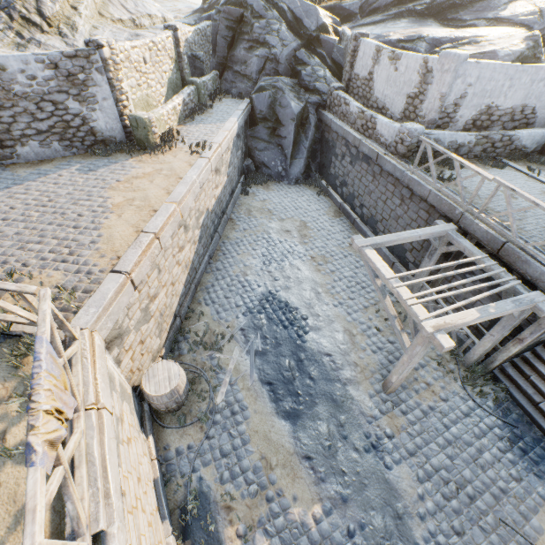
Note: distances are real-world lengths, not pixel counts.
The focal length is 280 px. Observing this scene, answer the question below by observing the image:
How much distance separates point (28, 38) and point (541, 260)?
67.0 feet

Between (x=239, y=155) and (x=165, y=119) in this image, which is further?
(x=239, y=155)

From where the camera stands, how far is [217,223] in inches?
484

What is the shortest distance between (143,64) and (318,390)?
13626mm

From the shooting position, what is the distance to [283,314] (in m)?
9.59

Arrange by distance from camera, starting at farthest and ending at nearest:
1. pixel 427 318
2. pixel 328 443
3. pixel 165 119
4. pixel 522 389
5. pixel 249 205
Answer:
pixel 249 205 > pixel 165 119 > pixel 522 389 > pixel 328 443 > pixel 427 318

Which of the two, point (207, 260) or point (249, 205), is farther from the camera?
point (249, 205)

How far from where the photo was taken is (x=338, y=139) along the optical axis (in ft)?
47.1

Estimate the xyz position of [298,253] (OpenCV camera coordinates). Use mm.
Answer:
(1113, -774, 11886)

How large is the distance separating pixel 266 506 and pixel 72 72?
43.6ft

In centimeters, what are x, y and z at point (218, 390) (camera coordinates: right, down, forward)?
(-147, 324, 769)

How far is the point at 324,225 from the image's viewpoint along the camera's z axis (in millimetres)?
13405

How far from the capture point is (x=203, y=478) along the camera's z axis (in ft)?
20.6

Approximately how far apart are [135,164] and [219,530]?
10682 mm

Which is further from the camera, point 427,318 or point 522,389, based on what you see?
point 522,389

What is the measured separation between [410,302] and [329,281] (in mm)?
4767

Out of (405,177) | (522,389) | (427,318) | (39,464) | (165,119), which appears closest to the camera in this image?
(39,464)

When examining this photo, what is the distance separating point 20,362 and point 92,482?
95.2 inches

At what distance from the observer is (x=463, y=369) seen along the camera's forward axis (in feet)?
27.4

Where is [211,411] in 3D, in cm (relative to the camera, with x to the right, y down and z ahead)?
(-158, 361, 730)

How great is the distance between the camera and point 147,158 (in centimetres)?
1038

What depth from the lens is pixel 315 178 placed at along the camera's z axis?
644 inches

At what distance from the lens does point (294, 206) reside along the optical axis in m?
14.6
